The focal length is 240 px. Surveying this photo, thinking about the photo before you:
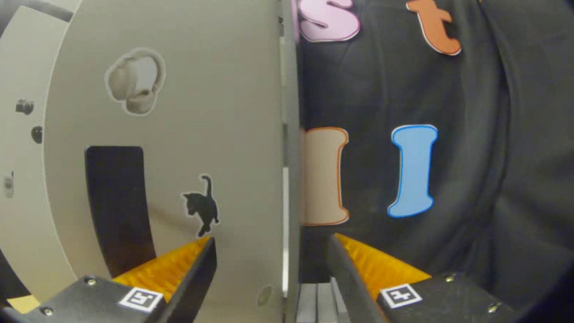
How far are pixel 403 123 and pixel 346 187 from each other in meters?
0.27

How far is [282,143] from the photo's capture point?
29.1cm

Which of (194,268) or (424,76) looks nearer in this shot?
(194,268)

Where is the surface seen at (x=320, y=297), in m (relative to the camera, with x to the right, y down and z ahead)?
(0.078, 0.332, 0.411)

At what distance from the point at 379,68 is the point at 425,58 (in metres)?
0.18

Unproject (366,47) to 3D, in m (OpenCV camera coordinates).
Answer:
(0.249, -0.382, 0.583)

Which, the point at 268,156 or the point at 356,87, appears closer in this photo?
the point at 268,156

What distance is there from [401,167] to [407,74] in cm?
31.6

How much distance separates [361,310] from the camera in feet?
0.24

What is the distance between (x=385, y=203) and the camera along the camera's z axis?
635mm

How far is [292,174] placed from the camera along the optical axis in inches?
11.71

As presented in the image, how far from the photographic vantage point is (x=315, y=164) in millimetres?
642

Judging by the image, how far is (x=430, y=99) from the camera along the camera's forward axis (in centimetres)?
58.1

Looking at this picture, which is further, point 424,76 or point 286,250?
point 424,76

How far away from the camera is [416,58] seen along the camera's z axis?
567 mm

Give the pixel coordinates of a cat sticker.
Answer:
[201,205]

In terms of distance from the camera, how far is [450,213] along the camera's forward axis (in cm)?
60.9

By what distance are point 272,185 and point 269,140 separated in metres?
0.06
